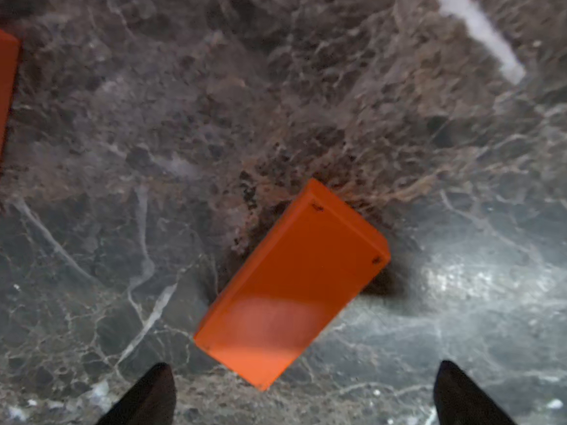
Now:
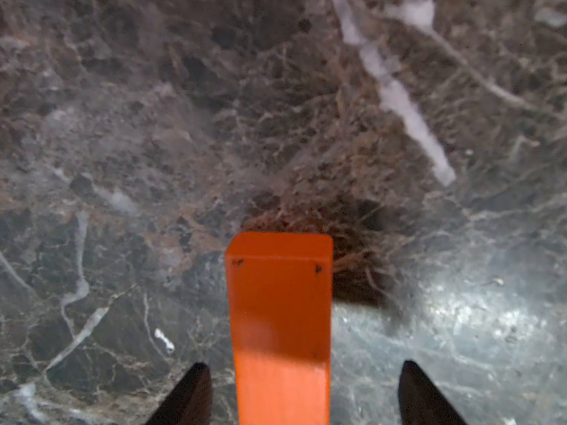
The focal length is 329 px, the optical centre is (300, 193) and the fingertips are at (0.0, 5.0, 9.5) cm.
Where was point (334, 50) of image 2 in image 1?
out of view
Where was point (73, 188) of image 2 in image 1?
[130, 162]
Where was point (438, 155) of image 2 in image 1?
[505, 53]
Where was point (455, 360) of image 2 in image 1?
[542, 272]
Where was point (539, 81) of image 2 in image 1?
out of view
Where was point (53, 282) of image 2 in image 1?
[117, 267]
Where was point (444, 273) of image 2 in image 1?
[523, 179]
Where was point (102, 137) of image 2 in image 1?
[155, 102]
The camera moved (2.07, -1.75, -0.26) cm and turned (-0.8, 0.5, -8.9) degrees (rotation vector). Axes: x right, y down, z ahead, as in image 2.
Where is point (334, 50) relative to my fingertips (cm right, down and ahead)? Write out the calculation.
In image 1: out of view, so can't triangulate
Depth ≈ 8.5 cm
Right of the camera ≈ 0.9 cm
Down from the camera ≈ -3.5 cm
From the fingertips = (right, down, depth) − fingertips = (0.9, -3.5, 8.5) − (0.0, 5.0, 9.5) = (0.9, -8.5, -1.0) cm
Between the fingers? no
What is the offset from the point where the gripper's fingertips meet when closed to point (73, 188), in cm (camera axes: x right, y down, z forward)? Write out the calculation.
In image 1: (130, 162)
Lens distortion: small
Corrected for the turn = (130, 162) rotated by (0.8, -0.5, 8.9) degrees = (133, 131)
Disparity in x = 133 − 73 = 60 px
Pixels from centre = 133 − 300 = -167 px
Depth = (focal length × move right − pixels from centre × move ahead) / disparity = (329 × 2.07 − (-167) × (-0.26)) / 60 = (681.03 − 43.42) / 60 = 637.61 / 60 = 10.6 cm
Right of the camera = (x − centre x) × depth / focal length = (73 − 300) × 10.6 / 329 = -7.3 cm
Down from the camera = (y − centre y) × depth / focal length = (188 − 193) × 10.6 / 329 = -0.2 cm
From the fingertips = (right, down, depth) − fingertips = (-7.3, -0.2, 10.6) − (0.0, 5.0, 9.5) = (-7.3, -5.2, 1.1) cm
Between the fingers? no
